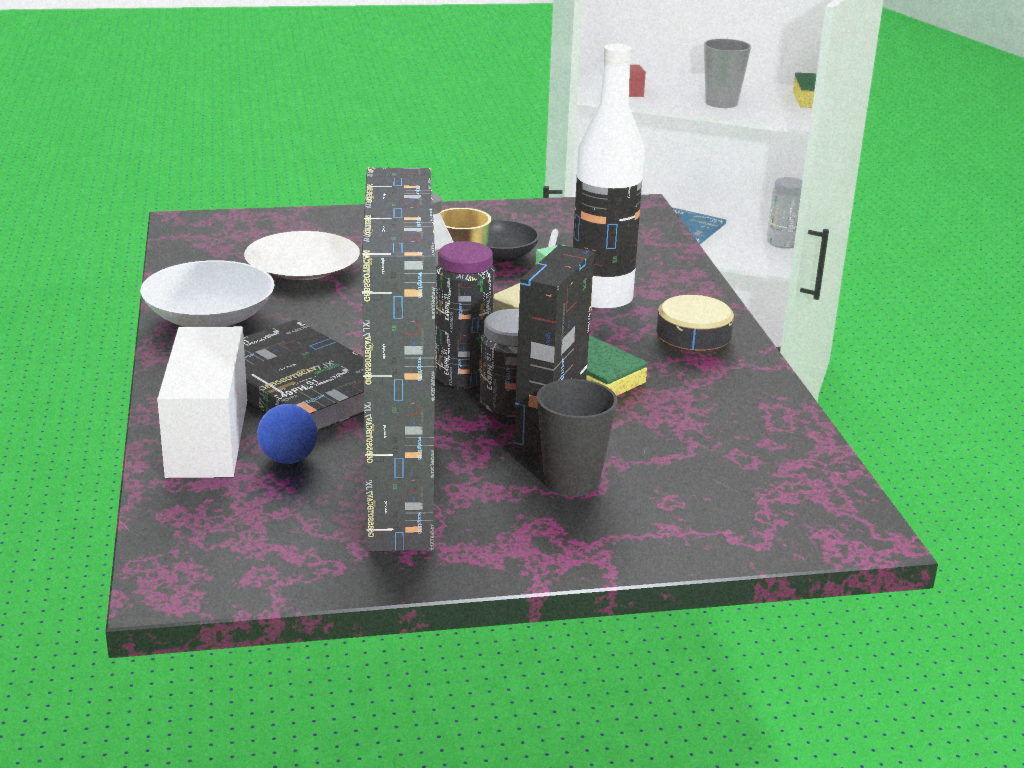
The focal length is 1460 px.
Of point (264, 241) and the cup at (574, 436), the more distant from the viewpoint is point (264, 241).
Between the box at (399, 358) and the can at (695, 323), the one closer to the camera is the box.
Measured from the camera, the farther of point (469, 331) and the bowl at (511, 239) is the bowl at (511, 239).
